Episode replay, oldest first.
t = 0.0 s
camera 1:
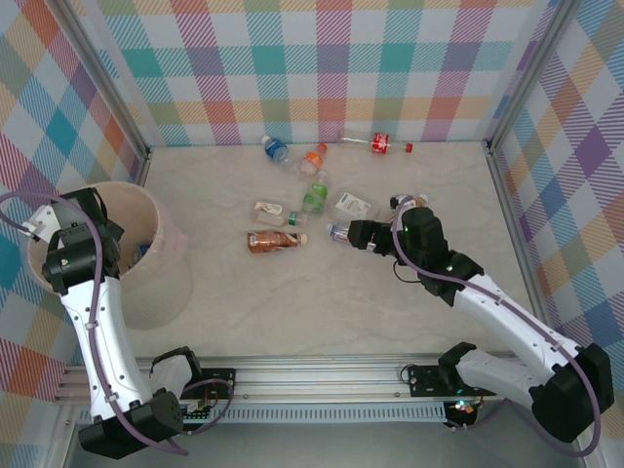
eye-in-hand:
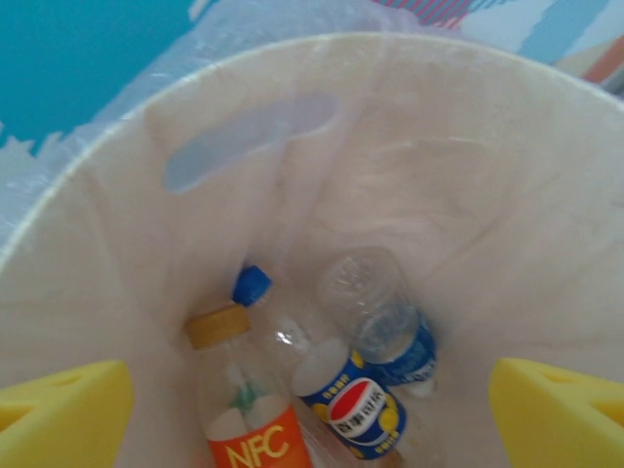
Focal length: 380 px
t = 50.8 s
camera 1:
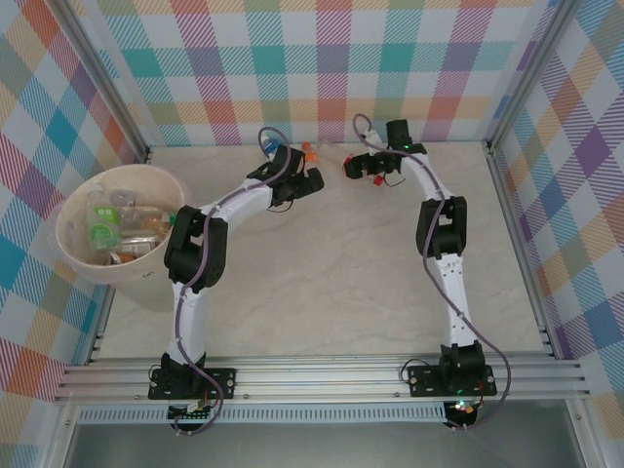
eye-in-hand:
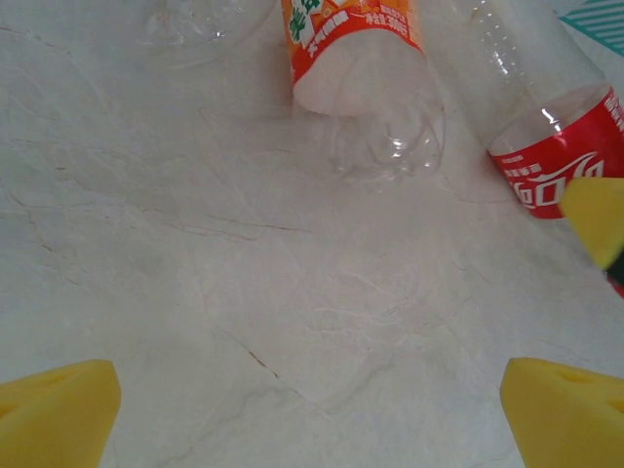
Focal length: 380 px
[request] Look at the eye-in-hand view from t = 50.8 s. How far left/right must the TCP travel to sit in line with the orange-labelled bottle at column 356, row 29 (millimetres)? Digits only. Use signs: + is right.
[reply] 18
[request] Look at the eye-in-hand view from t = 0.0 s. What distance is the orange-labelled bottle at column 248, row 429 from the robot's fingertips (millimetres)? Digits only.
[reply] 169
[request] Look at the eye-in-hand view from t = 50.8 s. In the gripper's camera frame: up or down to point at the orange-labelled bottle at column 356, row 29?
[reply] up
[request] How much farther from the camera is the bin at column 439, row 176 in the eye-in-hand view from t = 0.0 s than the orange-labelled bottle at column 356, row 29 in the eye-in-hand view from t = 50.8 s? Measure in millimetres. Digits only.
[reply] 77
